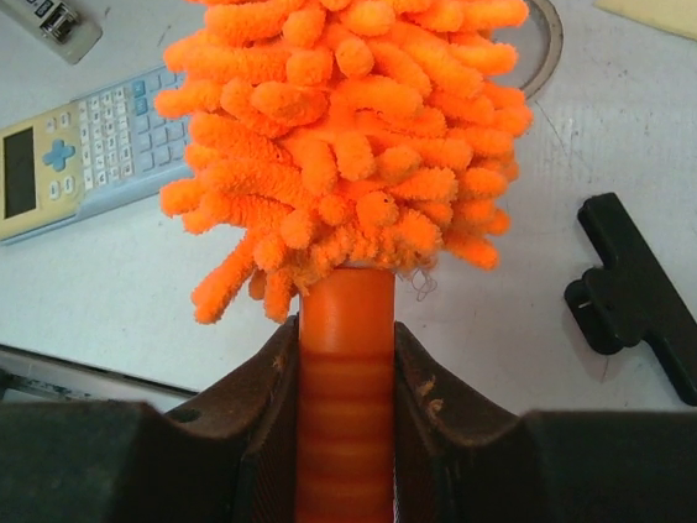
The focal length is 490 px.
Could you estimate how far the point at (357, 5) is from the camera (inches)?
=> approximately 4.2in
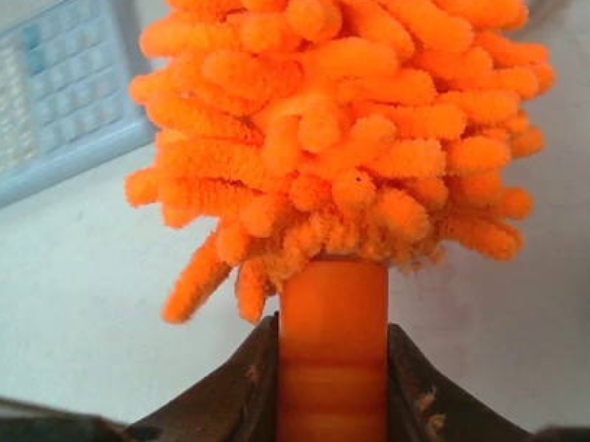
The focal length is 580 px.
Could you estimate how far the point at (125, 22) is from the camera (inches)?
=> approximately 10.8in
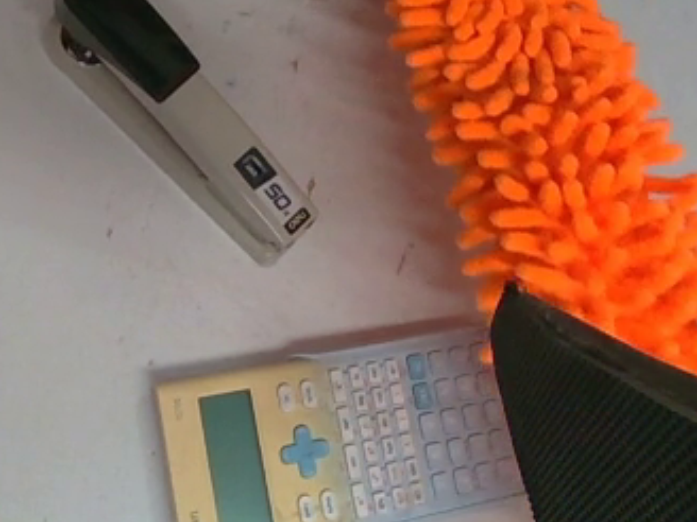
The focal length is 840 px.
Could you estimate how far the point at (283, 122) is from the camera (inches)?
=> approximately 15.7in
